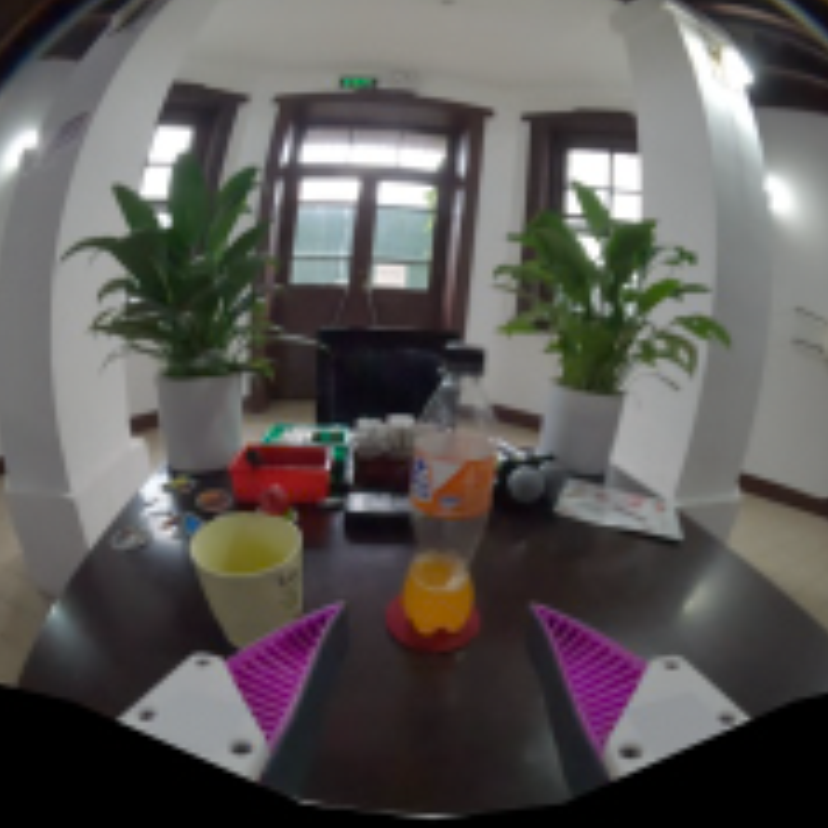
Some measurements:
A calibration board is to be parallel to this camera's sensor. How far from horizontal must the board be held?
76 deg
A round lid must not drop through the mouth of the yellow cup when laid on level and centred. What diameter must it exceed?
0.083 meters
